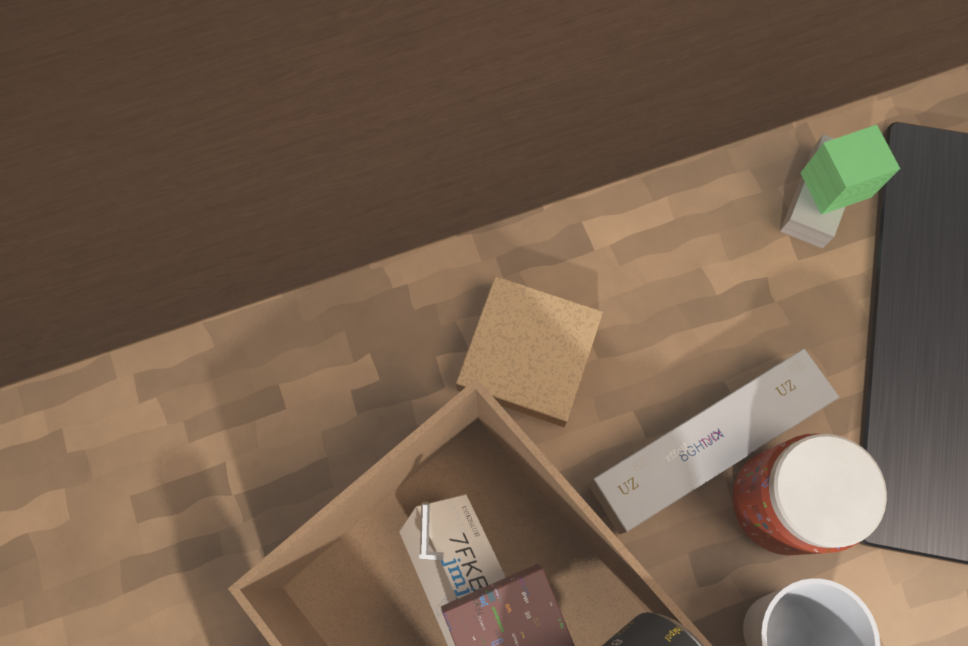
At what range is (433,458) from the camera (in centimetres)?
68.7

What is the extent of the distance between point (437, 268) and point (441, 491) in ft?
0.587

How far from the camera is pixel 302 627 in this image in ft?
2.043

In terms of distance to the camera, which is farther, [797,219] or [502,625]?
[797,219]

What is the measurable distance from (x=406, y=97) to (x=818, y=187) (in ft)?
4.044

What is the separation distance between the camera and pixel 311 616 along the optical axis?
65.7 centimetres

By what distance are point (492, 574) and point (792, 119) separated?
144.2 centimetres

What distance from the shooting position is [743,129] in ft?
5.850

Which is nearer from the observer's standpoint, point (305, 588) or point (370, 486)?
point (370, 486)

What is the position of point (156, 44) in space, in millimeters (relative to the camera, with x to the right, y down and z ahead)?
(-672, -571, 1848)

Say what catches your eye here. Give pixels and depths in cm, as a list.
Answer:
- box (712, 441): 65.1 cm
- jar (810, 495): 58.1 cm

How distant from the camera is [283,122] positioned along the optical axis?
1.797 m

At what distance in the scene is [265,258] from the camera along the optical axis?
171.9 centimetres

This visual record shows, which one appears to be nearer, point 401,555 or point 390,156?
point 401,555

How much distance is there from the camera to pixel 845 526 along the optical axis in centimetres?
57.6

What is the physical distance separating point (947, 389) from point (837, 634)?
210mm

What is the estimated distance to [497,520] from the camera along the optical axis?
2.211 feet

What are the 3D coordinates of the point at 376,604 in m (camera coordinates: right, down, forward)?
(-0.079, 0.206, 0.659)
